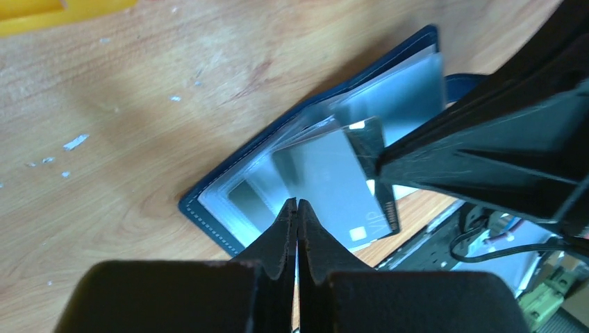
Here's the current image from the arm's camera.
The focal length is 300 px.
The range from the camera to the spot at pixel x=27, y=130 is 10 centimeters.
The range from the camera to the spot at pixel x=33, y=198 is 11 centimeters.
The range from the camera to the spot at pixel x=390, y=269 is 29 centimeters.
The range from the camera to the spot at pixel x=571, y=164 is 12 centimeters.
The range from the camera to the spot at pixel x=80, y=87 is 10 centimeters.
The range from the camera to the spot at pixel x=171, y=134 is 12 centimeters.
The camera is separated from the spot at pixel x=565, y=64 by 11 centimeters.
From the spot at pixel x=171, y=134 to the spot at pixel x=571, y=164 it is 17 centimeters.
